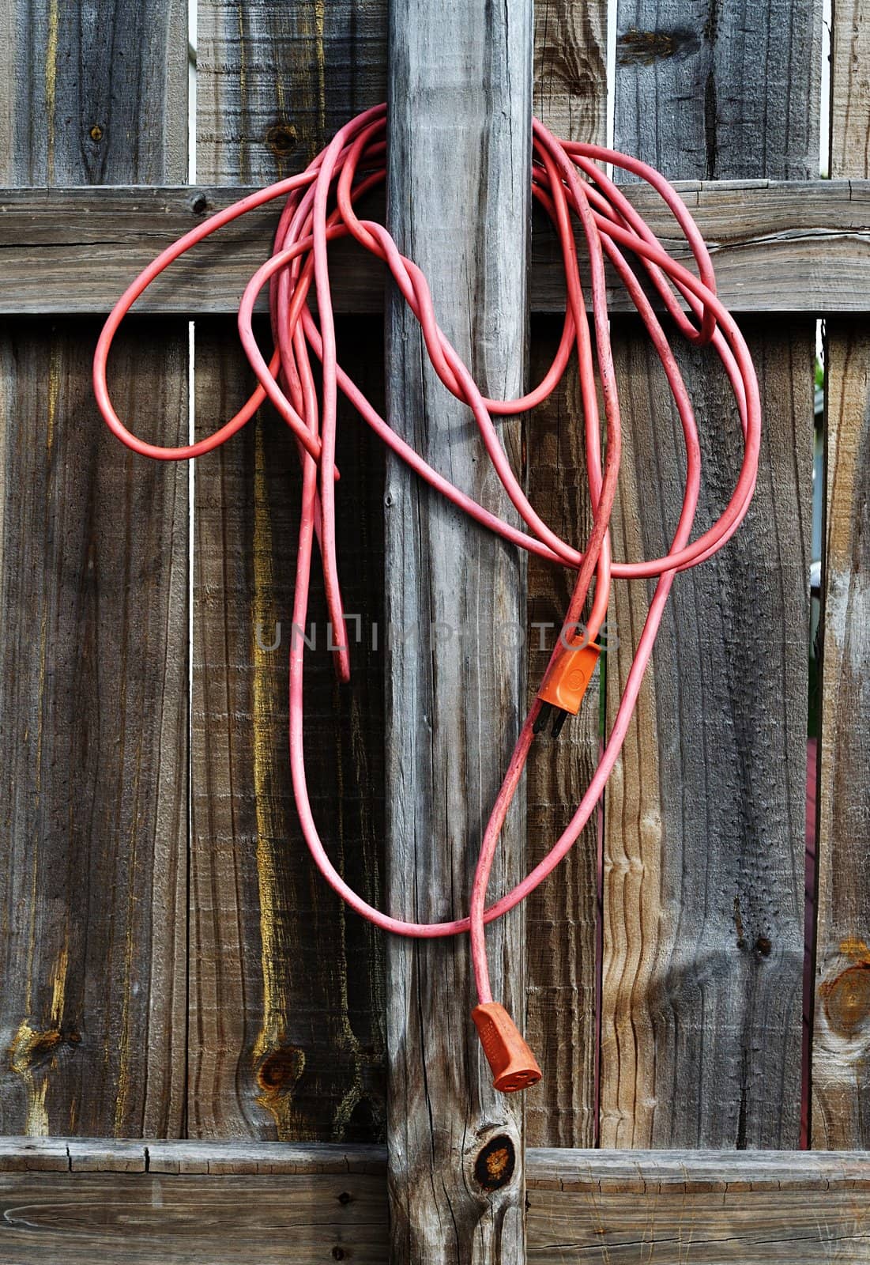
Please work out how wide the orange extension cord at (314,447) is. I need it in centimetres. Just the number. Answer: 40.5
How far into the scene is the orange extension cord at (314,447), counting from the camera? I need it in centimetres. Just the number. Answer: 82.8
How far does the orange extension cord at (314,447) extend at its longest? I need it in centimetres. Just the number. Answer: 64.0
